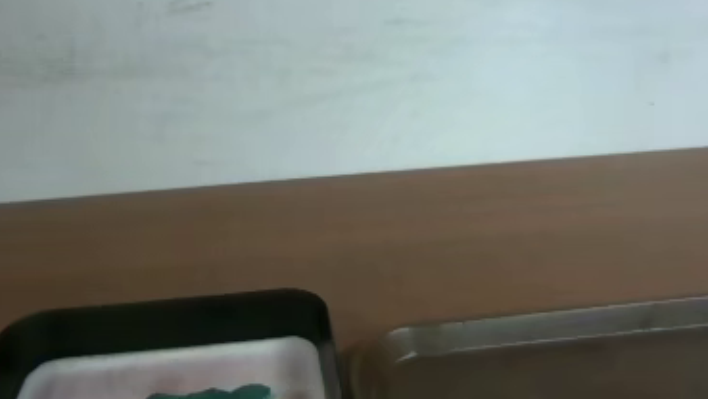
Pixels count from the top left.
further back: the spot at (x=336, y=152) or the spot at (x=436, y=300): The spot at (x=336, y=152)
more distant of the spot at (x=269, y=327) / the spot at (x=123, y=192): The spot at (x=123, y=192)
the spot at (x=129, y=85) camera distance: 56 cm
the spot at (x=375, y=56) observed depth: 59 cm
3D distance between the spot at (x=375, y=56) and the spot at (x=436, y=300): 26 cm
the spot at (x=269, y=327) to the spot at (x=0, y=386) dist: 15 cm
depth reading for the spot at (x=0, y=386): 33 cm
